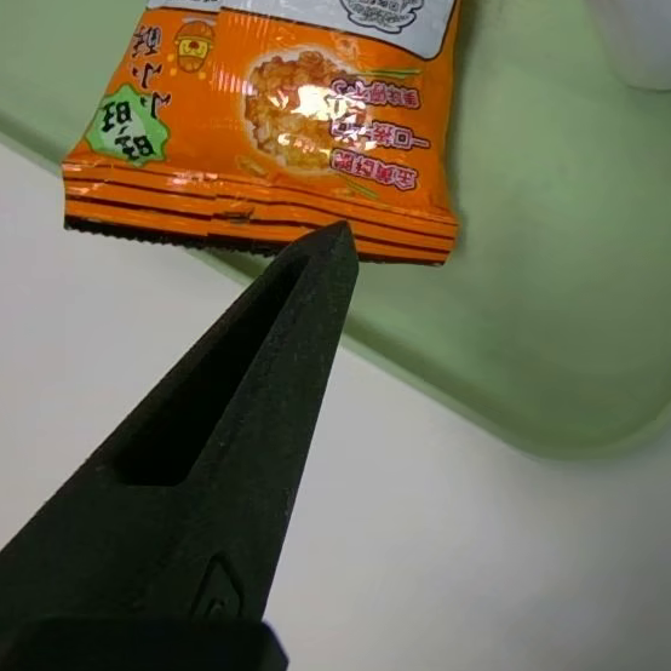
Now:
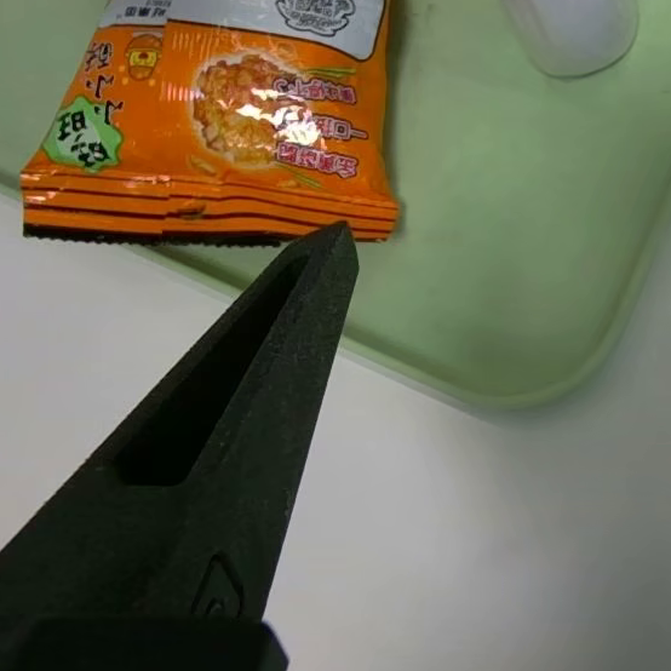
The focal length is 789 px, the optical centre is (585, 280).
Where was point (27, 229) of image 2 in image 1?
[68, 221]
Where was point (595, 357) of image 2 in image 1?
[663, 410]
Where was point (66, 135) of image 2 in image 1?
[110, 126]
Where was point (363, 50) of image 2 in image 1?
[430, 48]
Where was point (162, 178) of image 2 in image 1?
[210, 176]
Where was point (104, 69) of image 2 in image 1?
[152, 57]
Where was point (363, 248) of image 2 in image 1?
[418, 262]
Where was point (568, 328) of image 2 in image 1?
[635, 373]
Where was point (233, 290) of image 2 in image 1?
hidden
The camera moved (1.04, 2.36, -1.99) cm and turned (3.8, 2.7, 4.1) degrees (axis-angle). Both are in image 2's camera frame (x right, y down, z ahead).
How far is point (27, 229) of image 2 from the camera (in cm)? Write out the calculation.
In image 1: (68, 221)
Lens distortion: too large to triangulate
Depth by eye ~ 22.9 cm
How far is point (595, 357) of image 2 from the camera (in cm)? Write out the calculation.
In image 1: (663, 410)
Lens distortion: small
Corrected for the turn = (663, 410) rotated by (-3.8, -2.7, -4.1) degrees = (637, 459)
Parallax in y = 459 - 357 = 102 px
Pixels from centre = 459 - 280 = 179 px
Depth = (focal length * move down - pixels from centre * move ahead) / parallax = (789 * 2.36 - 179 * (-1.99)) / 102 = (1862.04 - (-356.21)) / 102 = 2218.25 / 102 = 21.7 cm
